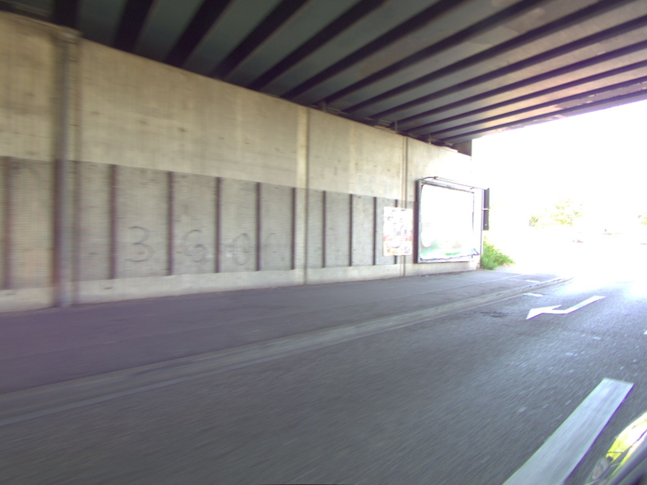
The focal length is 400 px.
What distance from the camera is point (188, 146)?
811cm

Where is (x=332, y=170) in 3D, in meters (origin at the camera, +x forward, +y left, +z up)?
(10.93, -0.23, 1.89)

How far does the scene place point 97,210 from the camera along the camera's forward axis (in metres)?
6.98

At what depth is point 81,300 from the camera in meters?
6.82

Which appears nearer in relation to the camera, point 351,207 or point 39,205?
point 39,205

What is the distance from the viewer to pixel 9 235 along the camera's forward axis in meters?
6.08

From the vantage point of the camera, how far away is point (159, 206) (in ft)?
25.3

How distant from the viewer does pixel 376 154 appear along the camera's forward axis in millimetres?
12214

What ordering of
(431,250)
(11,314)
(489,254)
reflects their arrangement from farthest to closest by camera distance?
1. (489,254)
2. (431,250)
3. (11,314)

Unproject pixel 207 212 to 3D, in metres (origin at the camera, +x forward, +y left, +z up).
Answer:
(8.43, 2.47, 0.61)

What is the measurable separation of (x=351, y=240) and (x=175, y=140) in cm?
552

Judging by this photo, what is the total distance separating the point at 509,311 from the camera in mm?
8514

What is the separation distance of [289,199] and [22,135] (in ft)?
18.1

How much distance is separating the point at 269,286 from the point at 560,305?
21.5 ft

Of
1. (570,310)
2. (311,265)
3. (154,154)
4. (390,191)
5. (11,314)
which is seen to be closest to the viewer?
(11,314)

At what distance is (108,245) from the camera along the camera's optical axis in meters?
7.10

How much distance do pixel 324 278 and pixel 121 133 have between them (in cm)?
592

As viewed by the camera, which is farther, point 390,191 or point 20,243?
point 390,191

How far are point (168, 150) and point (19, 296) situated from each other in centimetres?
352

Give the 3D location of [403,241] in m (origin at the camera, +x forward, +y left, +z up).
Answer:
(13.10, -2.57, 0.04)

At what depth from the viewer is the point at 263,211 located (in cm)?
941

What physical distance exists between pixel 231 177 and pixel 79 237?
10.7 feet

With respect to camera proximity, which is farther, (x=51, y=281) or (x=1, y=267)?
(x=51, y=281)
